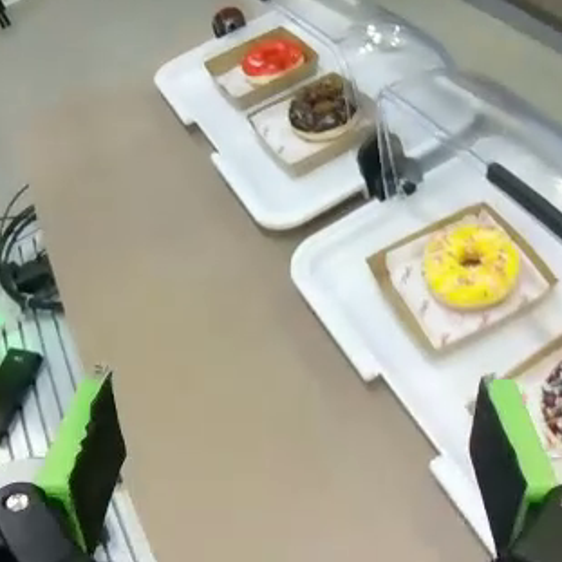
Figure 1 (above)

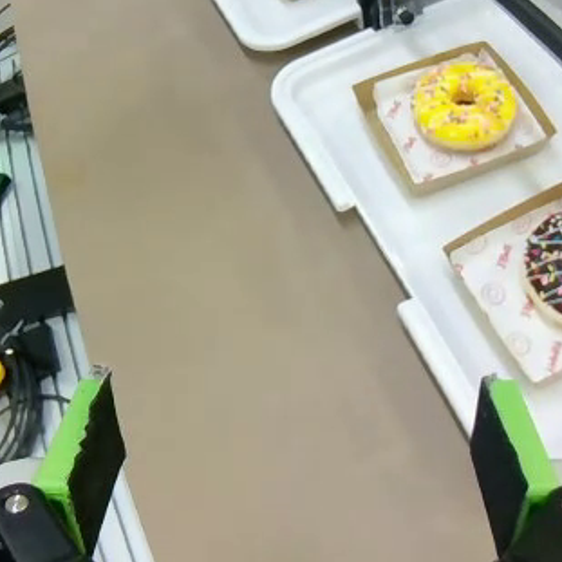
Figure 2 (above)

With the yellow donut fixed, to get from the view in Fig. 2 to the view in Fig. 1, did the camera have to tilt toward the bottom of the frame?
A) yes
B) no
B) no
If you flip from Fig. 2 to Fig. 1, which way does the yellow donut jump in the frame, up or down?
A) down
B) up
A) down
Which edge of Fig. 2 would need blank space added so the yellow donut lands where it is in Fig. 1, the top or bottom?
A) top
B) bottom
A) top
